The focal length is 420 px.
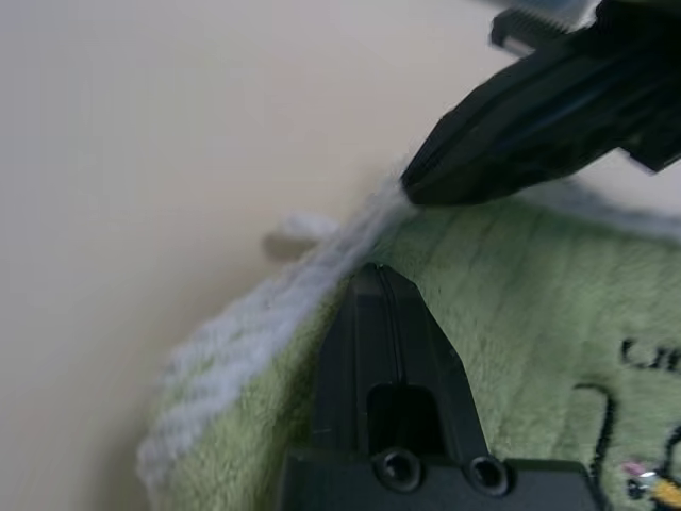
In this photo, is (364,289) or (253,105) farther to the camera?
(253,105)

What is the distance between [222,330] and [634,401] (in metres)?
0.12

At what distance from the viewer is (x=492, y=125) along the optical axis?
0.12 metres

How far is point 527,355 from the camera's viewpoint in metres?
0.13

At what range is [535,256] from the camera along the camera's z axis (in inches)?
5.81

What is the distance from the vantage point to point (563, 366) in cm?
12.8

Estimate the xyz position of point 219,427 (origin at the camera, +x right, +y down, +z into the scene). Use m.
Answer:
(-0.031, 0.043, 0.106)

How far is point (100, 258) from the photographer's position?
0.497 ft

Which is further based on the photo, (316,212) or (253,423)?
(316,212)

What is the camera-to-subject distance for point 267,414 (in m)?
0.11

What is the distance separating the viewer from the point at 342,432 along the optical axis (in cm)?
7.2

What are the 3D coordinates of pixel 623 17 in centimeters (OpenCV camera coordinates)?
(8.0, -6.8, 11.8)

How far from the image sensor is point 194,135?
187 millimetres

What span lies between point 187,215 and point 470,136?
0.11 m

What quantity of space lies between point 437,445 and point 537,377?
67 millimetres

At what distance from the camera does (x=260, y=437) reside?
0.346 ft

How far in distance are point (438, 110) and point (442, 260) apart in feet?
0.34

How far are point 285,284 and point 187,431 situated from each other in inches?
1.89

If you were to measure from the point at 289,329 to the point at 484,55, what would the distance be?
0.21 meters

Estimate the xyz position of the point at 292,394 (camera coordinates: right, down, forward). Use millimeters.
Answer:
(-13, 36, 111)
